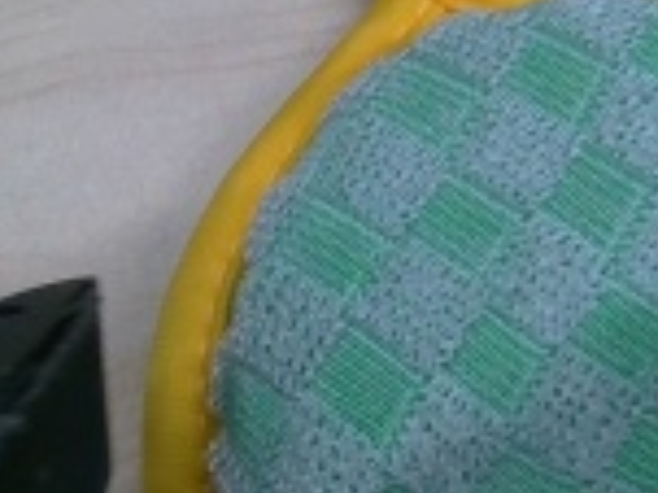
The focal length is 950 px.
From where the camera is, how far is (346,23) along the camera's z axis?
145 mm

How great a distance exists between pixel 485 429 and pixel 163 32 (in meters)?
0.078

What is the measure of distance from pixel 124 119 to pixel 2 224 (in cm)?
2.3

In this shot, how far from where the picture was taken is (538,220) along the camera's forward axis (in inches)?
4.28

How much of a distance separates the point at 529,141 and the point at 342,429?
0.041 metres

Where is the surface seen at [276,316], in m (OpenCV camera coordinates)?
(-0.006, 0.008, 0.107)

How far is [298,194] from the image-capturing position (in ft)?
0.373

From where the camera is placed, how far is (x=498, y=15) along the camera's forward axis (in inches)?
4.70

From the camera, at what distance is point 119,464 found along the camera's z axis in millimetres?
130

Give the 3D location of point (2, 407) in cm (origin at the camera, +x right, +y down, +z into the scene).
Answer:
(-2.6, 1.3, 7.5)

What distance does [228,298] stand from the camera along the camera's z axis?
120 millimetres

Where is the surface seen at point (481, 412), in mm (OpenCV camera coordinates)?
(17, 18, 104)

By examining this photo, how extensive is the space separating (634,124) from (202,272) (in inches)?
2.20

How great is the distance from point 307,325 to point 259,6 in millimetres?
61

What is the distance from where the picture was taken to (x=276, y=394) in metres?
0.103

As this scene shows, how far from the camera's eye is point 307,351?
104 mm

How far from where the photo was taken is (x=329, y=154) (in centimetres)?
11.5

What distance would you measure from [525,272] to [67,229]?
6.7 cm
